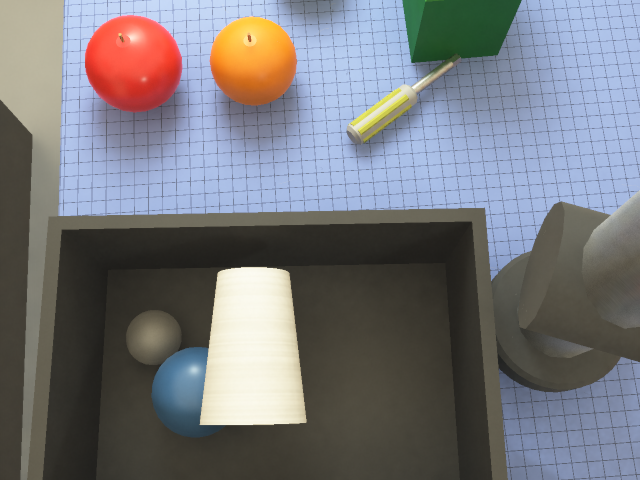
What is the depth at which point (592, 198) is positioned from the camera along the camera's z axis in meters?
0.648

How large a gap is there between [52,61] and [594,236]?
140.6cm

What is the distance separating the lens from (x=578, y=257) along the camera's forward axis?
17.39 inches

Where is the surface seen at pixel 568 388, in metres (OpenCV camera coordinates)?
(0.188, 0.113, 0.573)

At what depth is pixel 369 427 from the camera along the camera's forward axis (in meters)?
0.594

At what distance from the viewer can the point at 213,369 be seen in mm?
504

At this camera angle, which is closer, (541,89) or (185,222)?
(185,222)

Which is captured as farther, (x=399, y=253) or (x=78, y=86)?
(x=78, y=86)

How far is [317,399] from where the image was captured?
1.968 feet

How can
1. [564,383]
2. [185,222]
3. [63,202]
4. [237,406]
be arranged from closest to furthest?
[237,406] → [185,222] → [564,383] → [63,202]

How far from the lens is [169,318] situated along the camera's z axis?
58.6 centimetres

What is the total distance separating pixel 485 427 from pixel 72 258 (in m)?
0.307

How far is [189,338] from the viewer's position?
613 mm

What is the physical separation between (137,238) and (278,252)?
4.29 inches

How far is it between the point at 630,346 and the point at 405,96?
0.969 ft

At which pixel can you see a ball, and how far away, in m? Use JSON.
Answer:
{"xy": [153, 337], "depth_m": 0.572}

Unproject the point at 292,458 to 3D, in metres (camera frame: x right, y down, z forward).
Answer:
(-0.021, 0.170, 0.588)

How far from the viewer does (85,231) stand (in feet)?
1.713
